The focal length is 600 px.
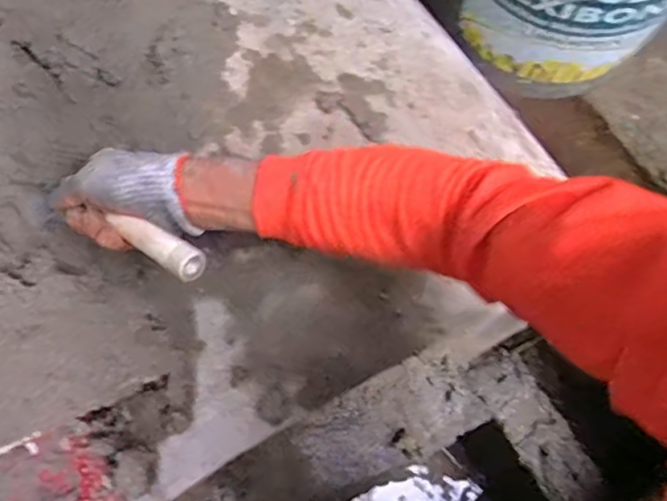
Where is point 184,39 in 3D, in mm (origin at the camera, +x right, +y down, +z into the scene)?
(-169, -237, 634)

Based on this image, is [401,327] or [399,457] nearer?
[401,327]

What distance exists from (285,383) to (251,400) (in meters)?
0.037

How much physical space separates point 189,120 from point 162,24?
0.133 m

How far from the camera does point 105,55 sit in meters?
0.613

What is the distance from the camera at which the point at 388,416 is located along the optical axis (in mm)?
1176

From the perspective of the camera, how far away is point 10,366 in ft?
1.771

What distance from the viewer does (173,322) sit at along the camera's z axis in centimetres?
58.1

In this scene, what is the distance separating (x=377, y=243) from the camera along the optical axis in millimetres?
448

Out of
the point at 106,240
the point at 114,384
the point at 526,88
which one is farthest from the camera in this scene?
the point at 526,88

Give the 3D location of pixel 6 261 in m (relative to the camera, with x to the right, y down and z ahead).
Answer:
(-0.322, 0.011, 0.548)

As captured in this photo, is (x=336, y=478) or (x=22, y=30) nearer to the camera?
(x=22, y=30)

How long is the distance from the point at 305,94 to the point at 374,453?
766 mm

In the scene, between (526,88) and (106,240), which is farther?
(526,88)

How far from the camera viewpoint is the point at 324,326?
547 millimetres

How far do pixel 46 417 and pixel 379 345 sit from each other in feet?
1.034

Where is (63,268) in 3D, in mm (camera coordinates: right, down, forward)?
(-279, 18, 584)

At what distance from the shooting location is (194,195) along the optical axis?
461 millimetres

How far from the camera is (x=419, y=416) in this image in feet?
3.893

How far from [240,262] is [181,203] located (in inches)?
4.69

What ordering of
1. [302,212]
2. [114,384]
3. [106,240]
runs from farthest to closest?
[114,384] > [106,240] > [302,212]

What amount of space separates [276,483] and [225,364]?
2.052 feet

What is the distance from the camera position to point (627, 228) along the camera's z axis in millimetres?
308
